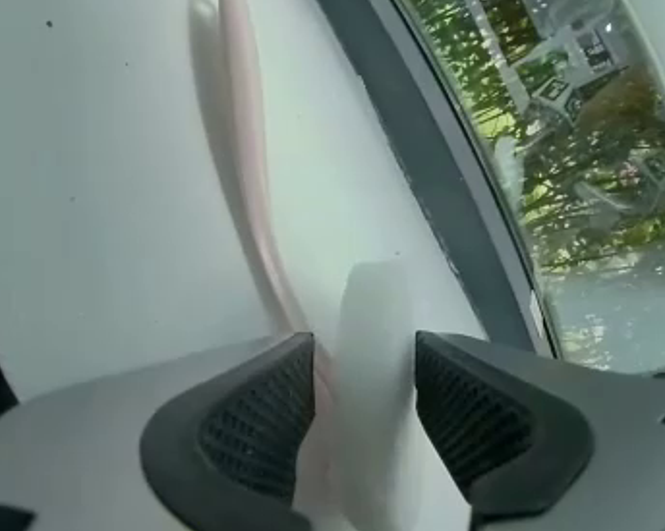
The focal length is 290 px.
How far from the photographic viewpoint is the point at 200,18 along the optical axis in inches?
5.01

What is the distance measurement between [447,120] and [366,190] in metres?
0.105

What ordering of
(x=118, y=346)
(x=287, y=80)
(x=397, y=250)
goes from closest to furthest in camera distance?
1. (x=118, y=346)
2. (x=287, y=80)
3. (x=397, y=250)

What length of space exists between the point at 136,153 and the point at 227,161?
0.138 feet

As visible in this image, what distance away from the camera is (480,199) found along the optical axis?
0.220 meters

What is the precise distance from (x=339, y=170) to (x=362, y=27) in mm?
132

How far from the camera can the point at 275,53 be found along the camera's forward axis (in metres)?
0.163

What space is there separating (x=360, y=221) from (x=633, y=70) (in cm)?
43.5

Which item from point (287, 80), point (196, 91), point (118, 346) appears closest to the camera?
point (118, 346)

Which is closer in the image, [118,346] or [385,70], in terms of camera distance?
[118,346]

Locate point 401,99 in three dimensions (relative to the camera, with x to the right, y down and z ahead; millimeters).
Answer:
(53, -132, 202)

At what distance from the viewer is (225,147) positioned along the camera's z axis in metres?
0.133

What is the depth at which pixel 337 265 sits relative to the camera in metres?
0.170

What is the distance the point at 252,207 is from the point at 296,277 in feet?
0.136

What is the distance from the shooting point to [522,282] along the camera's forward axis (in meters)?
0.261

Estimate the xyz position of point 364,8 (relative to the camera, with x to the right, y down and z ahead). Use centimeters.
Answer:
(2.1, -20.7, 17.7)

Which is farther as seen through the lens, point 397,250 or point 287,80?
point 397,250

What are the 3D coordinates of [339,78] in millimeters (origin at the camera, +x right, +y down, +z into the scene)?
(2, -148, 200)

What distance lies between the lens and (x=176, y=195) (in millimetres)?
116

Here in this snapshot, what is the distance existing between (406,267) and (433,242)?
0.051 m

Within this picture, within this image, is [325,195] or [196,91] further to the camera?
[325,195]

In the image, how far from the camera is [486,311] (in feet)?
0.836

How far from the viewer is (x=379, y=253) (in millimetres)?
196
